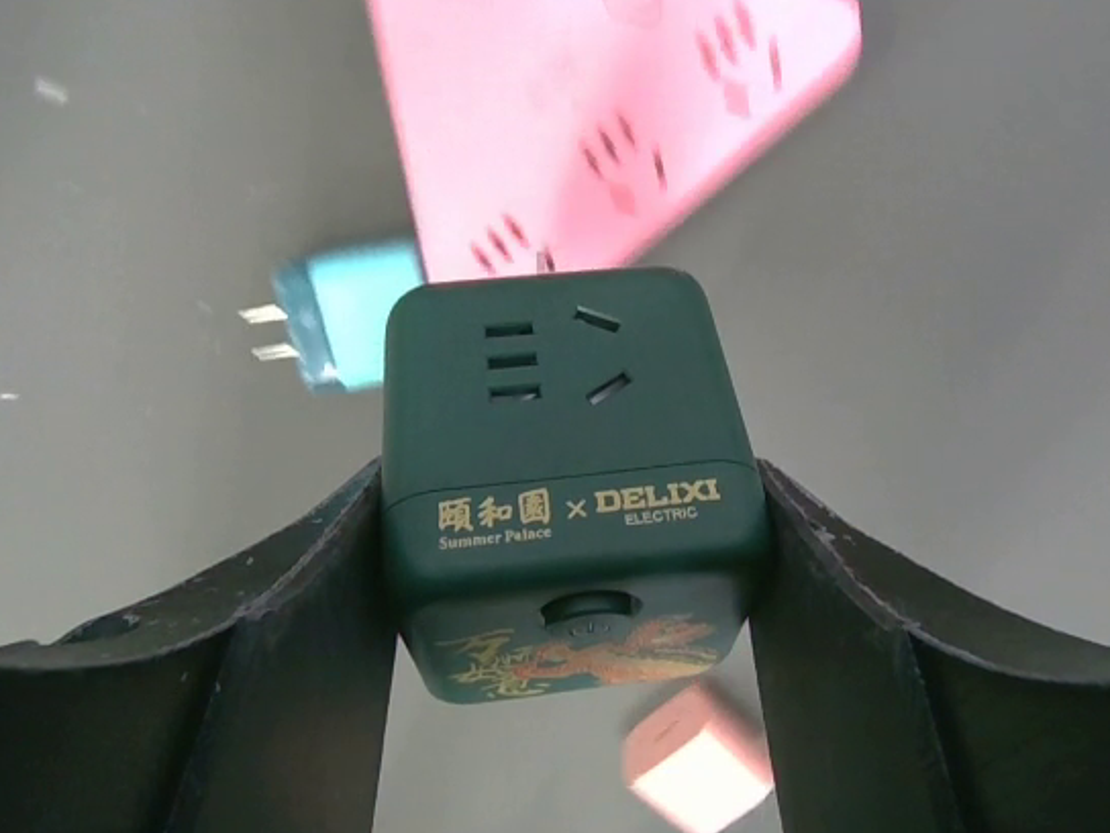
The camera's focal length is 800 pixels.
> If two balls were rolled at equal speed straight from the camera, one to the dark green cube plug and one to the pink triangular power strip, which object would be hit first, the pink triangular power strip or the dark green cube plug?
The dark green cube plug
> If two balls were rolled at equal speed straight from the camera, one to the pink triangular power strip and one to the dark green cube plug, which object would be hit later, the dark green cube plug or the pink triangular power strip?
The pink triangular power strip
